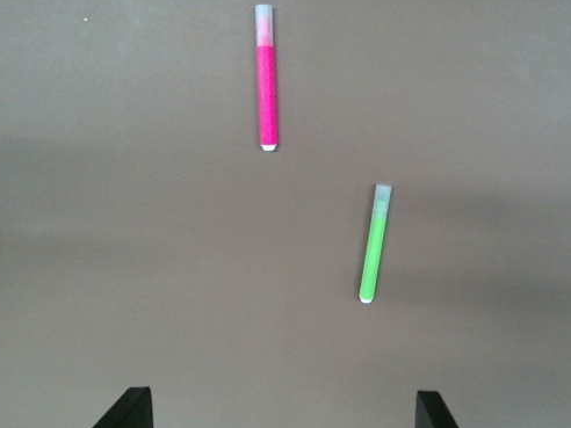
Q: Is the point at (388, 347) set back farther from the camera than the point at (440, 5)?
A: yes
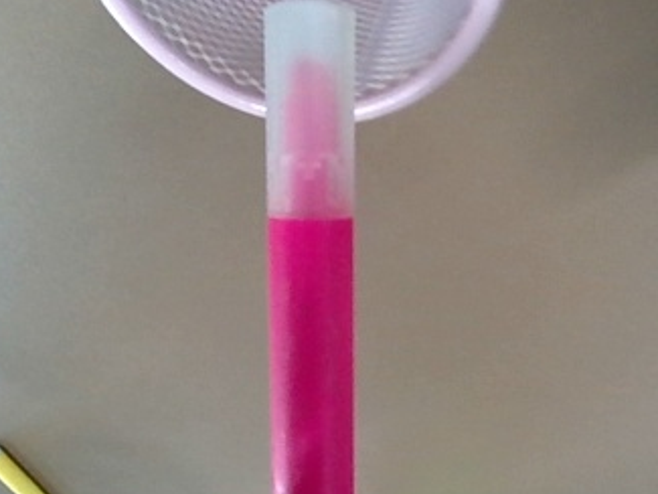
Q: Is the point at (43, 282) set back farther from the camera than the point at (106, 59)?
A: yes
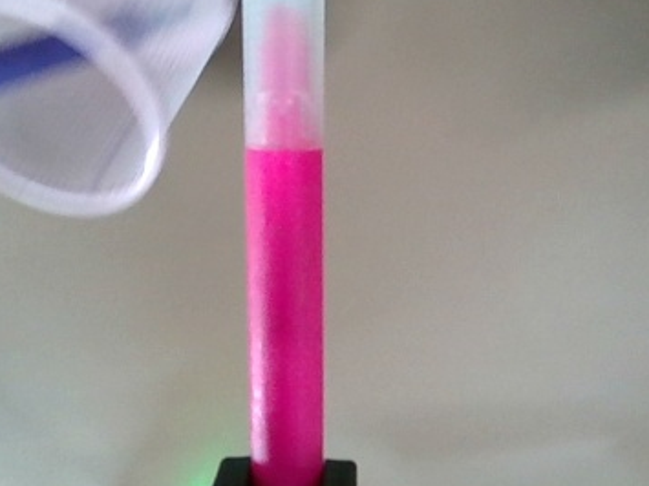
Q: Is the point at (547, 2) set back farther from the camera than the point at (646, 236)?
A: no
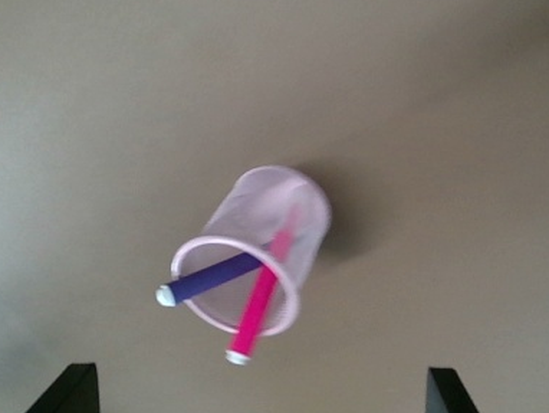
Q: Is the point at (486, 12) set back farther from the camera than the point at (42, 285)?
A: no
